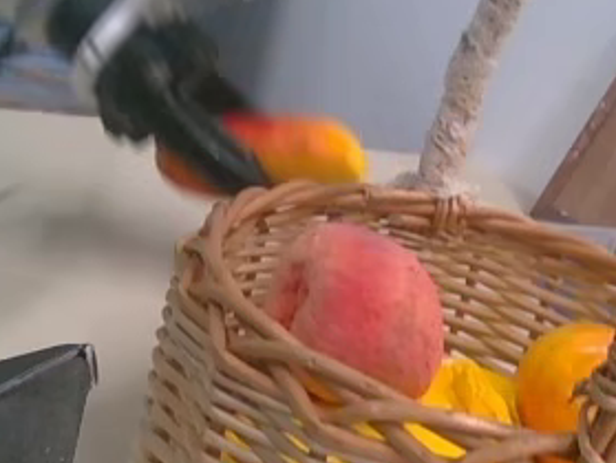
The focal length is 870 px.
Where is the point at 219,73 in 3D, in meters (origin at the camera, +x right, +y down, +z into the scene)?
(-0.038, -0.069, 0.396)

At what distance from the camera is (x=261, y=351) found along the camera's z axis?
0.20 m

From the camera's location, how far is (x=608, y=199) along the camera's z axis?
77.7 centimetres

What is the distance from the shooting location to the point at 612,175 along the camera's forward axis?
0.78 meters

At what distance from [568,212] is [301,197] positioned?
53.9 centimetres

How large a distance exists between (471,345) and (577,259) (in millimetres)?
59

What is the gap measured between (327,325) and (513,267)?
0.422ft

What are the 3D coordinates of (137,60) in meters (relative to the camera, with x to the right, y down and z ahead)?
(-0.069, -0.069, 0.369)

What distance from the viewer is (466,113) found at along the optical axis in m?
0.34

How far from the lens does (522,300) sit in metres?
0.36

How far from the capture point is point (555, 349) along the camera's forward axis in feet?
0.98

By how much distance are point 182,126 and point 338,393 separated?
0.20 metres

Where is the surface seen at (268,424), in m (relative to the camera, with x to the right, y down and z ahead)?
(-0.009, 0.045, 0.201)

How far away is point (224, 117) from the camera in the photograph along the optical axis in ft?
1.26

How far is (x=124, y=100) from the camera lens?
37.4 centimetres

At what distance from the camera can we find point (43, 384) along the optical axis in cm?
8.6

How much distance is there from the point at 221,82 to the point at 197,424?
0.696 feet

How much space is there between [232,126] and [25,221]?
0.16 m
